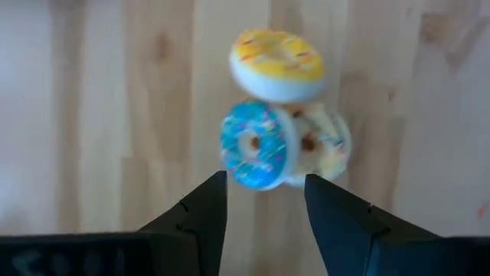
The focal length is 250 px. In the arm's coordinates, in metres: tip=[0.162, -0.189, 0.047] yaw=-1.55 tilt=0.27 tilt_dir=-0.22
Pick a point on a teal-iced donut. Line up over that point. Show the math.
Teal-iced donut: pixel (253, 146)
Where the gripper would land: (264, 173)
Offset right in the image ~ -0.006 m
Offset up in the image ~ 0.014 m
Image right, in the arm's axes = (cos(yaw), sin(yaw)) = (cos(-1.55), sin(-1.55)) = (0.021, -1.000)
Image up, in the arm's axes = (-sin(yaw), cos(yaw)) = (1.000, 0.021)
Move = offset right * image right + offset up * image up = -0.006 * (0.021, -1.000) + 0.014 * (1.000, 0.021) = (0.014, 0.006) m
Target = tip + move = (0.162, -0.189) + (0.014, 0.006) = (0.176, -0.183) m
Distance to move = sqrt(0.014**2 + 0.006**2) = 0.015 m
Lined up before moving (within 0.02 m)? 0.015 < 0.02, so yes
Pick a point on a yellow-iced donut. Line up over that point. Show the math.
Yellow-iced donut: pixel (277, 64)
Where the gripper would land: (264, 173)
Offset right in the image ~ 0.007 m
Offset up in the image ~ 0.057 m
Image right, in the arm's axes = (cos(yaw), sin(yaw)) = (cos(-1.55), sin(-1.55)) = (0.021, -1.000)
Image up, in the arm's axes = (-sin(yaw), cos(yaw)) = (1.000, 0.021)
Move = offset right * image right + offset up * image up = 0.007 * (0.021, -1.000) + 0.057 * (1.000, 0.021) = (0.057, -0.006) m
Target = tip + move = (0.162, -0.189) + (0.057, -0.006) = (0.219, -0.195) m
Distance to move = sqrt(0.057**2 + (-0.006)**2) = 0.057 m
Lined up before moving (within 0.02 m)? 0.057 >= 0.02, so no
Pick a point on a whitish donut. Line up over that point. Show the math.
Whitish donut: pixel (325, 143)
Where the gripper would land: (264, 173)
Offset right in the image ~ 0.036 m
Offset up in the image ~ 0.014 m
Image right, in the arm's axes = (cos(yaw), sin(yaw)) = (cos(-1.55), sin(-1.55)) = (0.021, -1.000)
Image up, in the arm's axes = (-sin(yaw), cos(yaw)) = (1.000, 0.021)
Move = offset right * image right + offset up * image up = 0.036 * (0.021, -1.000) + 0.014 * (1.000, 0.021) = (0.015, -0.036) m
Target = tip + move = (0.162, -0.189) + (0.015, -0.036) = (0.177, -0.225) m
Distance to move = sqrt(0.015**2 + (-0.036)**2) = 0.039 m
Lined up before moving (within 0.02 m)? 0.039 >= 0.02, so no
